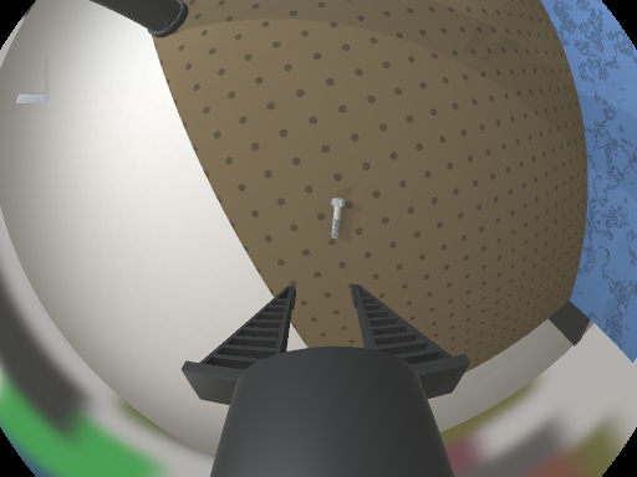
> Let me know whether the bolt at (336, 215) is farther from the camera than 0.2m.
[A] No [B] Yes
[B] Yes
> Say the depth of the surface at (224, 205).
[A] 1.76m [B] 0.38m [C] 0.64m [D] 1.06m
[B] 0.38m
> Is it the case that the surface at (225, 324) is closer to the camera than the surface at (283, 218)?
[A] No [B] Yes
[A] No
